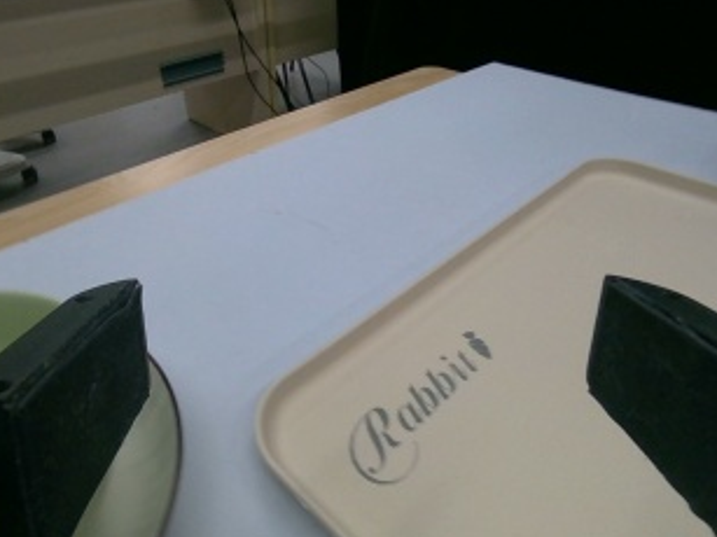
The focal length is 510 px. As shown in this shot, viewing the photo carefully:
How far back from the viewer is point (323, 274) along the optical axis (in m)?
0.315

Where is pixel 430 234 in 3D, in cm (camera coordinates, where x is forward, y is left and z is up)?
(35.4, -4.9, 2.3)

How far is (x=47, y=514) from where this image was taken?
0.202ft

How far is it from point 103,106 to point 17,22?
0.267m

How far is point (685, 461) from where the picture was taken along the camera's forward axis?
7.8 centimetres

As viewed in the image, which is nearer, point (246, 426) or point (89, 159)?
point (246, 426)

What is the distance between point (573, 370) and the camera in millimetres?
258

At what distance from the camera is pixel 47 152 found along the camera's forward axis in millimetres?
1727

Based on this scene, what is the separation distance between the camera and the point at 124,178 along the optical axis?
0.450 meters

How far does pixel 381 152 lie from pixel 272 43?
1.250 meters

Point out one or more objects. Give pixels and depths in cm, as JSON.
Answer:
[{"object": "tray", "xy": [545, 386], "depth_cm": 24.8}]

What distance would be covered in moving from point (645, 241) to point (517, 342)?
144mm

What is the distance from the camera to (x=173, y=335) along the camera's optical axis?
0.268m

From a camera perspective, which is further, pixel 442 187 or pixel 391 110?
pixel 391 110

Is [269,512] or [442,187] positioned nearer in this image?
[269,512]

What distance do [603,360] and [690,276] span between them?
0.276 metres

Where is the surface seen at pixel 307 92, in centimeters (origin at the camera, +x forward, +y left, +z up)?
(182.6, 19.0, 63.8)

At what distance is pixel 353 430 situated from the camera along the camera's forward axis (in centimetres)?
22.3
